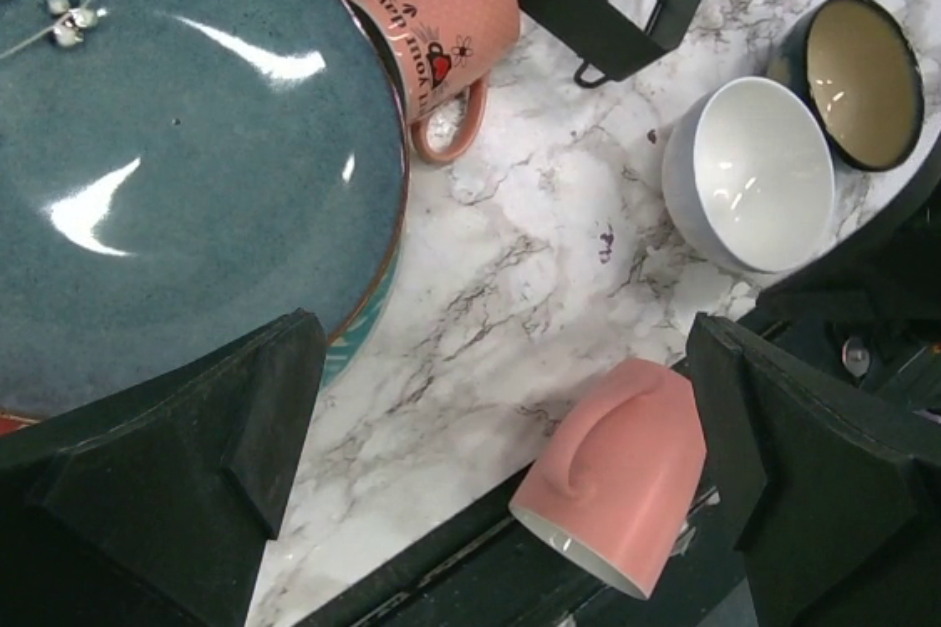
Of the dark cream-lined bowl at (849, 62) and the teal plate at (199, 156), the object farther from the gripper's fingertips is the dark cream-lined bowl.
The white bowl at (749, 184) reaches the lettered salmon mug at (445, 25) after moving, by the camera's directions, 189 mm left, 60 mm up and 147 mm back.
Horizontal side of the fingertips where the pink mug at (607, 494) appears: right
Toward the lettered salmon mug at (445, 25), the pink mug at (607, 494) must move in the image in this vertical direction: up.
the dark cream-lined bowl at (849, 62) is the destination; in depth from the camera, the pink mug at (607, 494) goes farther
